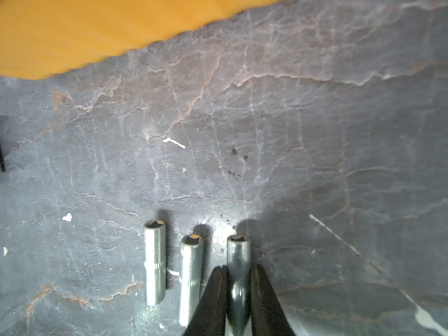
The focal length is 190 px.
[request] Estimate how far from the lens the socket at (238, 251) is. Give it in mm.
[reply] The depth is 89 mm.
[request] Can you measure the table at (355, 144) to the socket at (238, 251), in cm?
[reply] Roughly 6.6 cm.
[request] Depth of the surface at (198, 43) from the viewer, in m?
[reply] 0.093 m, roughly.
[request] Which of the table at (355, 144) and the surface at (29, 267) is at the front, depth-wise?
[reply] I'd say the table at (355, 144).
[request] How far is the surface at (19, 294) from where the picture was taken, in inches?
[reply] Estimated at 8.2 in.
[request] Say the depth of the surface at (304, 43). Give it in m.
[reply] 0.075 m or so.
